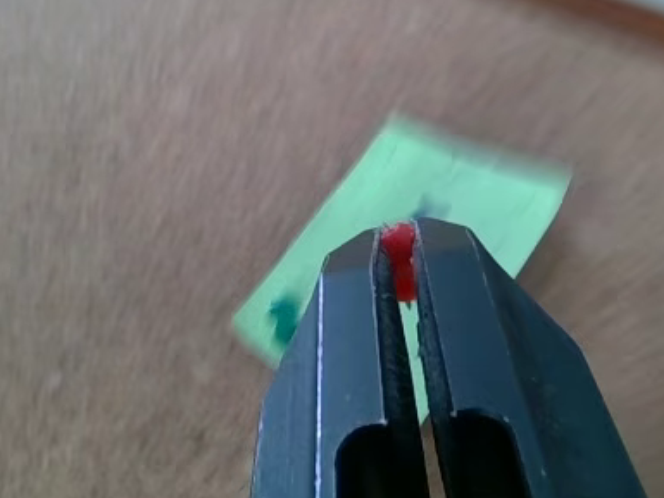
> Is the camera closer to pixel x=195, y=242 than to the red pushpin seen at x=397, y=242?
no
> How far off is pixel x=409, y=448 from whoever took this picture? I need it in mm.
approximately 67 mm
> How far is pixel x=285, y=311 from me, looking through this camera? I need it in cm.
approximately 17 cm
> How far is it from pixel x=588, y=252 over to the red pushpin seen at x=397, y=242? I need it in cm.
approximately 9 cm
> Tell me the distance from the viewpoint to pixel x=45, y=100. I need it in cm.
approximately 21 cm
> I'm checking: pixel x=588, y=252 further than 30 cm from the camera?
no
